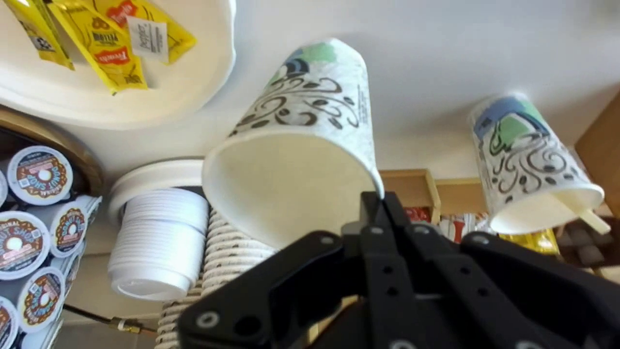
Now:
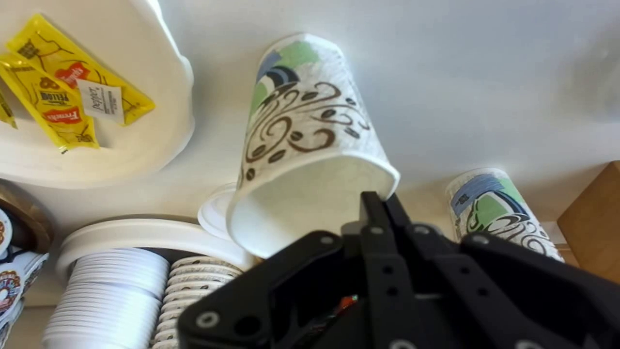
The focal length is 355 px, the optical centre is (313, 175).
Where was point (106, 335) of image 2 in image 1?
[164, 263]
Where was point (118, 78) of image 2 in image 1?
[163, 14]
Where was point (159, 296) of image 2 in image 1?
[203, 232]
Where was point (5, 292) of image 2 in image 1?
[74, 227]
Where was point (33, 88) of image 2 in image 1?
[86, 29]
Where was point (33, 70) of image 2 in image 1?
[85, 10]
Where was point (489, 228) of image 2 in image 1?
[512, 145]
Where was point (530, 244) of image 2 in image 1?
[551, 157]
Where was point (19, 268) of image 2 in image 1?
[82, 206]
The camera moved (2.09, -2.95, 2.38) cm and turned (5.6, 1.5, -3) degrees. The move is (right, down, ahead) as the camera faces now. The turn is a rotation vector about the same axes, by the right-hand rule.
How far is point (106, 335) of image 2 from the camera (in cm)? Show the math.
In image 1: (164, 263)
Lens distortion: small
With the camera's turn undone = (164, 263) rotated by (-5.6, -1.5, 3) degrees = (143, 294)
Parallax in y = 294 − 335 = -41 px
Pixels from centre = 294 − 175 = 119 px
Depth = (focal length × move down − pixels from centre × move ahead) ÷ parallax = (355 × (-2.95) − 119 × 2.38) ÷ (-41) = (-1047.25 − 283.22) ÷ (-41) = -1330.47 ÷ (-41) = 32.5 cm
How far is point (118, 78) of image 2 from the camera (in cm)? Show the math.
In image 1: (163, 14)
Lens distortion: small
With the camera's turn undone = (163, 14) rotated by (-5.6, -1.5, 3) degrees = (166, 45)
Parallax in x = 166 − 118 = 48 px
Pixels from centre = 166 − 313 = -147 px
Depth = (focal length × move right − pixels from centre × move ahead) ÷ parallax = (355 × 2.09 − (-147) × 2.38) ÷ 48 = (741.95 − (-349.86)) ÷ 48 = 1091.81 ÷ 48 = 22.7 cm
